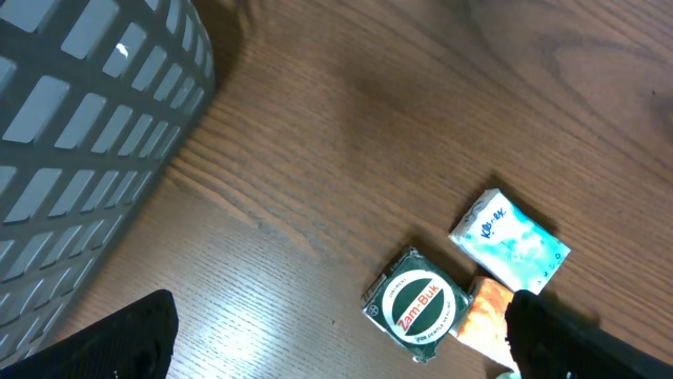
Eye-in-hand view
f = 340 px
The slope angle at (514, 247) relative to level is 4°.
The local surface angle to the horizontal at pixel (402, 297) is 3°.
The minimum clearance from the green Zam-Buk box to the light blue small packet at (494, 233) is 0.9 inches.
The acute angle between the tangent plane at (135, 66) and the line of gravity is 6°.
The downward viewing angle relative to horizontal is 89°.
